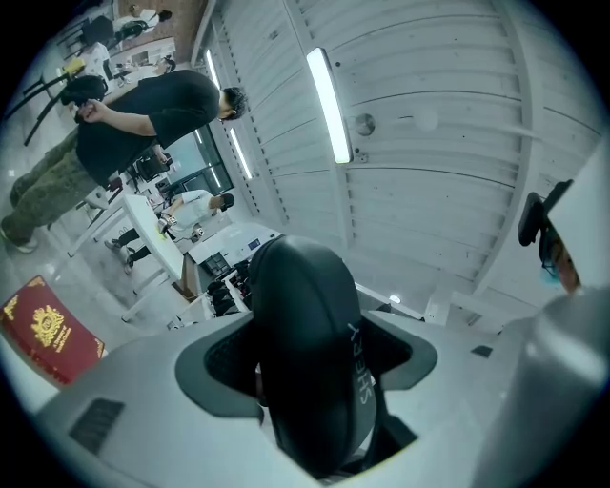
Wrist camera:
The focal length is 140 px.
**Question:** From this vantage point, how far off is the spot at (x=258, y=202) (meters)?
**Answer:** The spot at (x=258, y=202) is at a depth of 4.4 metres.

**Question:** Find the real distance, not the image one, between the spot at (x=258, y=202) and the spot at (x=195, y=314). In meters, please.
**Answer:** In the real scene, the spot at (x=258, y=202) and the spot at (x=195, y=314) are separated by 3.6 metres, point to point.

**Question:** If I'm looking through this camera, how far away is the spot at (x=322, y=178) (meters)?
**Answer:** The distance from the camera to the spot at (x=322, y=178) is 2.1 metres.

**Question:** Is the gap between the camera and the spot at (x=295, y=140) smaller than 2.6 metres?
**Answer:** Yep.

**Question:** So which is further, the spot at (x=217, y=242) or the spot at (x=195, y=314)?
**Answer:** Of the spot at (x=217, y=242) and the spot at (x=195, y=314), the one with the larger depth is the spot at (x=217, y=242).

